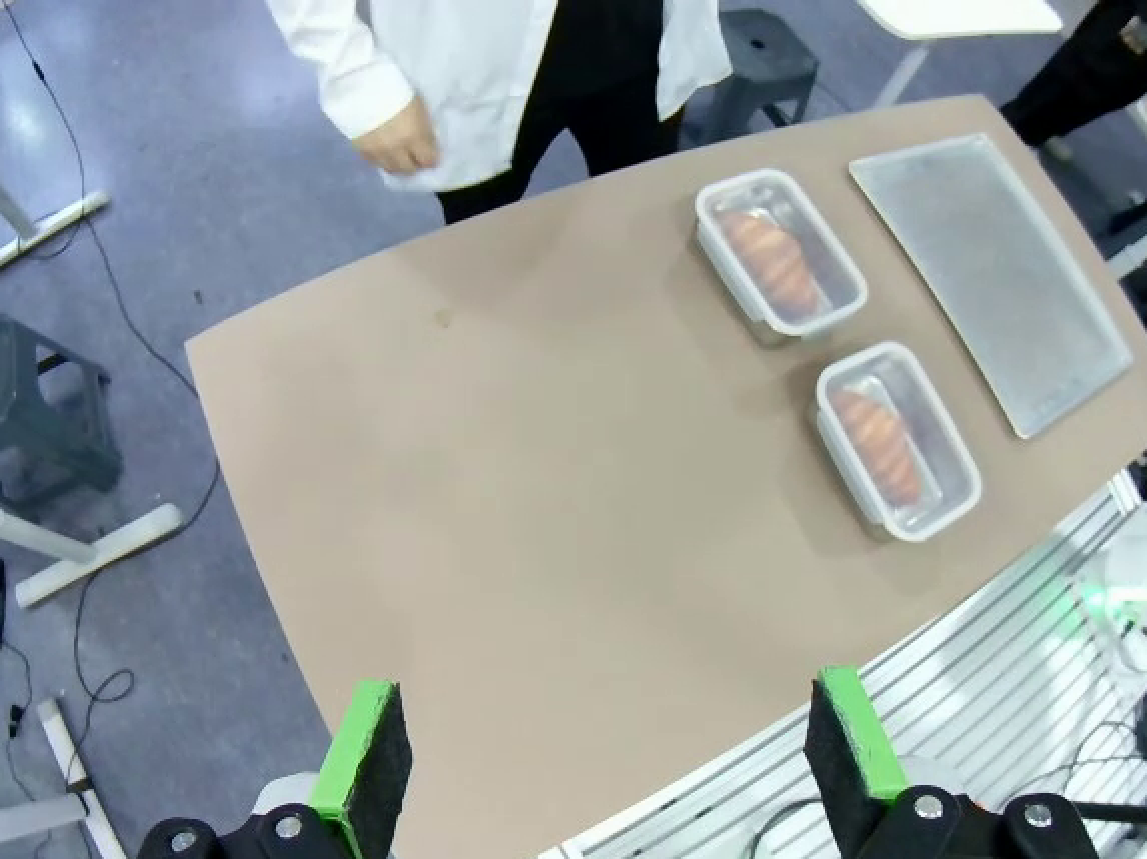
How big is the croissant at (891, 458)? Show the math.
Physical size ≈ 13.1 cm
Opposite edges: (856, 392), (915, 502)
Size in pixels = √((915 − 856)² + (502 − 392)²) = 125 px
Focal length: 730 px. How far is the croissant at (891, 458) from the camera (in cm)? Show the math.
Distance = focal length × physical size ÷ size in pixels = 730 × 13.1 ÷ 125 = 76.5 cm
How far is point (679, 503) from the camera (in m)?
0.69
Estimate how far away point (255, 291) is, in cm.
159.8
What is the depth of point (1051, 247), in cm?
87.7
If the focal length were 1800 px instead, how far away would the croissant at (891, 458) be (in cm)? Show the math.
Distance = focal length × physical size ÷ size in pixels = 1800 × 13.1 ÷ 125 = 188.6 cm
